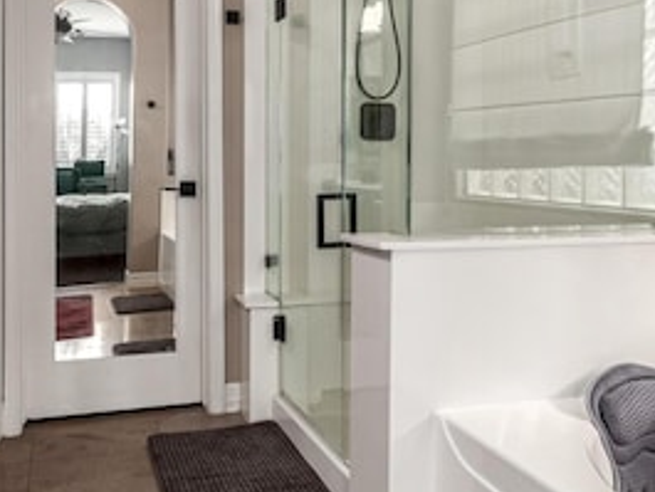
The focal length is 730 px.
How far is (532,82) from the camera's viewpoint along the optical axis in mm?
2097

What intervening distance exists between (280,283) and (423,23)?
4.65 ft

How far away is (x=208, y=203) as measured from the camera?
117 inches

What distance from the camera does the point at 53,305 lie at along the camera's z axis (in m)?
2.90

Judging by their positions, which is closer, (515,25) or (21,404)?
(515,25)

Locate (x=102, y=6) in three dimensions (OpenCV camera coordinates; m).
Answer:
(-0.93, -0.98, 2.82)

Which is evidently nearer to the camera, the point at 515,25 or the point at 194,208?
the point at 515,25

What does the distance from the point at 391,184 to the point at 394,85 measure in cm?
28

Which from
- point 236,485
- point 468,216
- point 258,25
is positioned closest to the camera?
point 468,216

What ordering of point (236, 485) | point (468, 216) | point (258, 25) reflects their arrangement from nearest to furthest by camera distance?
point (468, 216), point (236, 485), point (258, 25)

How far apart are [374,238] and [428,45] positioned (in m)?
0.56

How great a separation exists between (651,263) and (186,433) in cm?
178

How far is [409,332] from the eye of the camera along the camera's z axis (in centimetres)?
181

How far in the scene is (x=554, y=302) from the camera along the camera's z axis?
1928 millimetres

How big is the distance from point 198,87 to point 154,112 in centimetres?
21

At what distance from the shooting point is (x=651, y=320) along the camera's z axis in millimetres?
2044

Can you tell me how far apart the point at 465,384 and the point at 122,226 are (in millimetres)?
1679

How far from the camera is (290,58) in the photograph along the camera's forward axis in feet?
9.47

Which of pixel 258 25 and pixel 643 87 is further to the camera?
pixel 258 25

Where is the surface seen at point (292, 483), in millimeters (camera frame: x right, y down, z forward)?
(-126, 767, 2510)

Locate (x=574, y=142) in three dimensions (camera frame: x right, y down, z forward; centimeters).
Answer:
(71, -31, 215)

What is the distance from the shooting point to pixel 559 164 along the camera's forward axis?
2139 millimetres

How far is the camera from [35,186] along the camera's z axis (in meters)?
2.79
